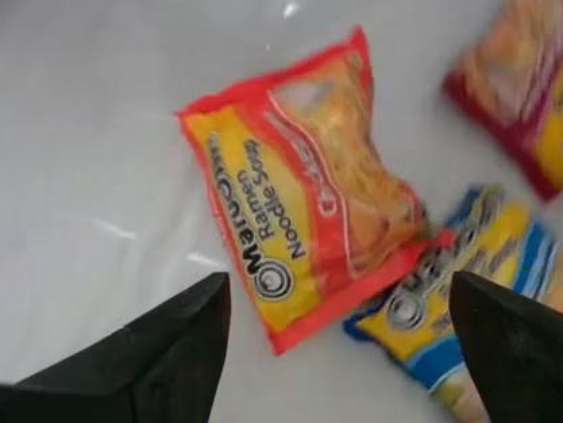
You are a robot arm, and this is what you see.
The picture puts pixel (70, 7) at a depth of two hundred seventy-four millimetres.
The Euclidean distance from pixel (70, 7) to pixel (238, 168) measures one hundred fifty-two millimetres.
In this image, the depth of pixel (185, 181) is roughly two hundred sixty-one millimetres.
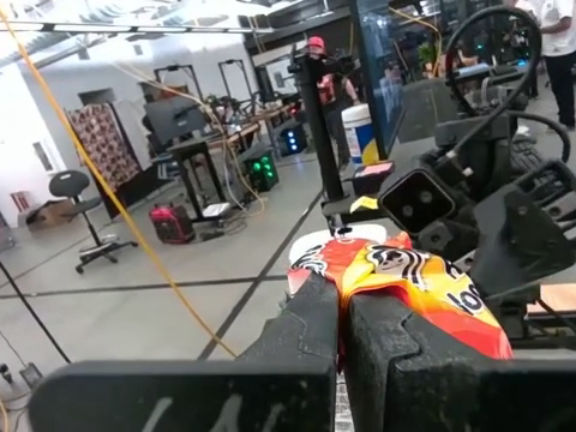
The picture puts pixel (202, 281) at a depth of three thousand two hundred nine millimetres.
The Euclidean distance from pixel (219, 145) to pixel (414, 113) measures two thousand nine hundred three millimetres.
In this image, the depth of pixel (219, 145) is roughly four thousand five hundred twenty millimetres.
